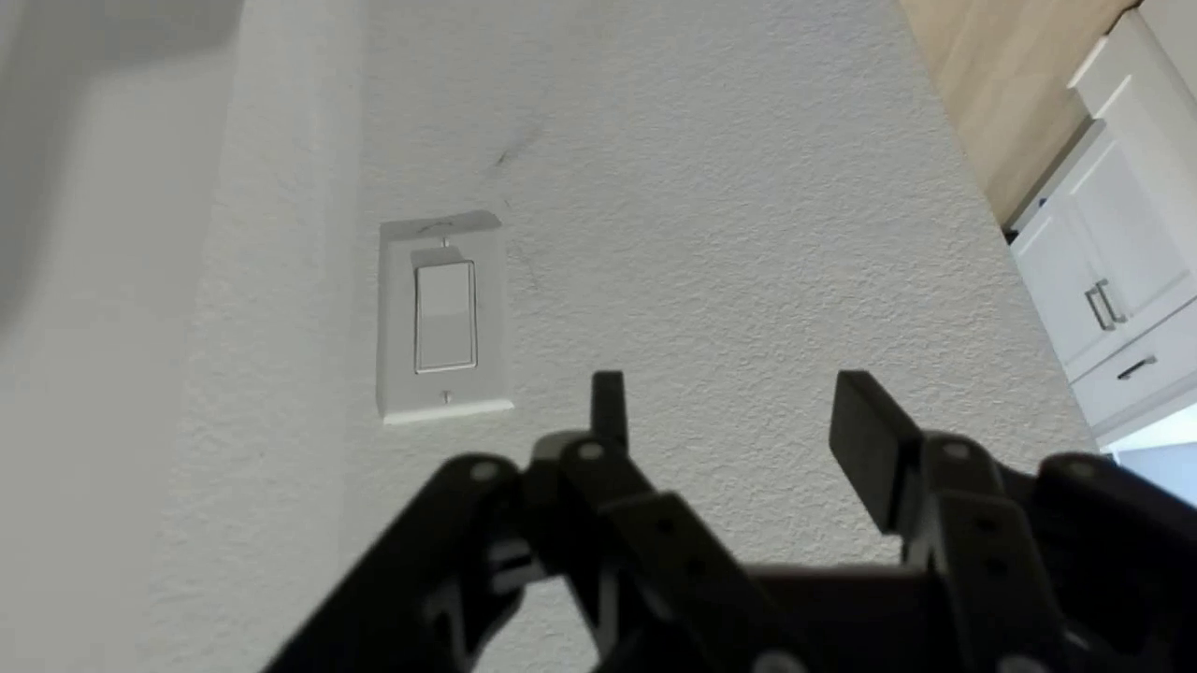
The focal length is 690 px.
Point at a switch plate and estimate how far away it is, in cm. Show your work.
Pixel: (442, 255)
Opposite edges: (379, 319), (504, 314)
Apparent span = √((504 − 379)² + (319 − 314)²) = 125 px
Real span ≈ 7.0 cm
Distance = focal length × real span / apparent span = 690 × 7.0 / 125 = 38.6 cm
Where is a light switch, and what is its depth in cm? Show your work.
Pixel: (446, 333)
Opposite edges: (416, 317), (474, 317)
Apparent span = 474 − 416 = 58 px
Real span ≈ 3.2 cm
Distance = focal length × real span / apparent span = 690 × 3.2 / 58 = 38.1 cm
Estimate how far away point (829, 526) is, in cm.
31.6
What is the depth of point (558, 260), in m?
0.39
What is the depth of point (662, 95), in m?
0.44
